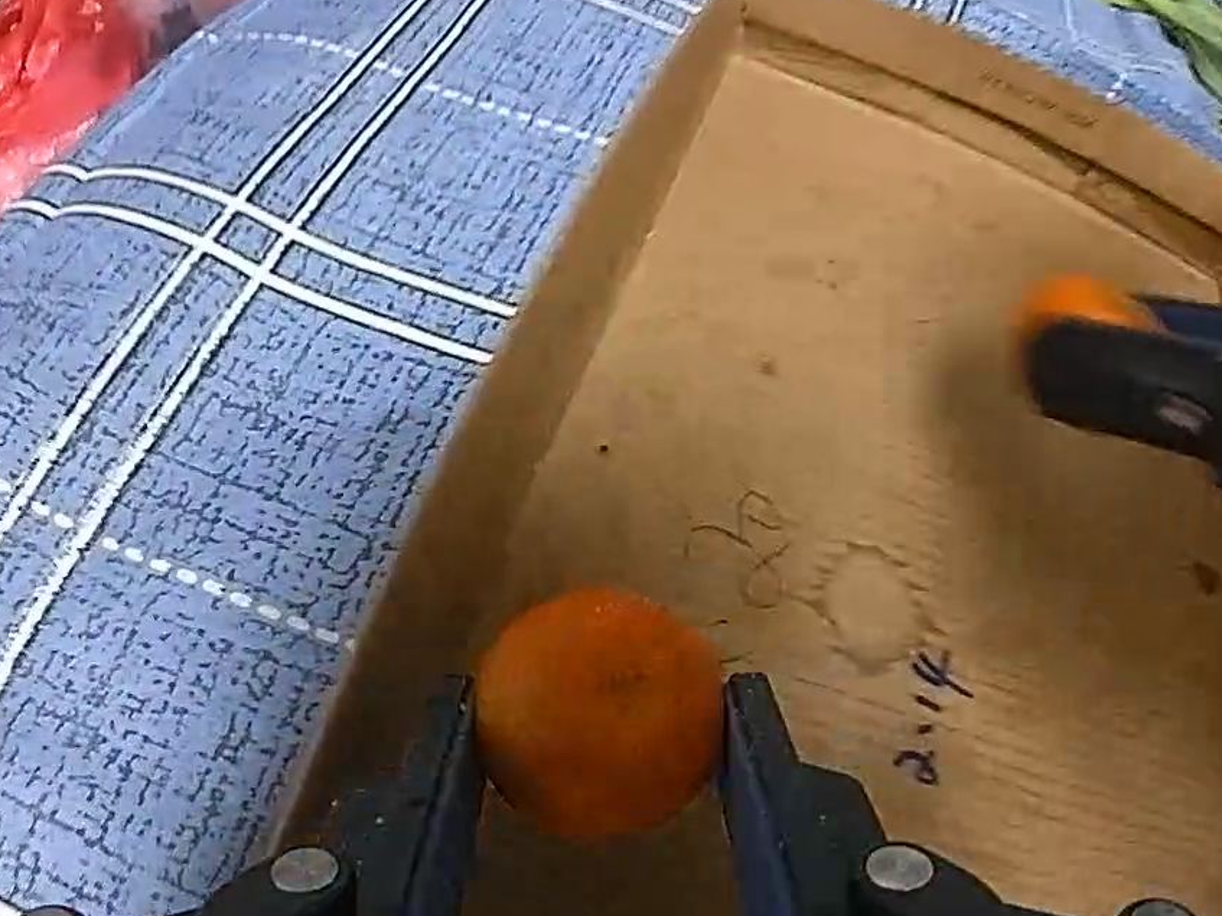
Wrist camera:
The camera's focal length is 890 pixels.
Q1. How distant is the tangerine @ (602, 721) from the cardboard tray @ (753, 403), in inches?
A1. 4.1 in

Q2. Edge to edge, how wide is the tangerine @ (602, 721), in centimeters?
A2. 3.1 cm

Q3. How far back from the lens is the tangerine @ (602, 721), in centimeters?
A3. 10.3 cm

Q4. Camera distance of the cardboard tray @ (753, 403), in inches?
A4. 7.6 in

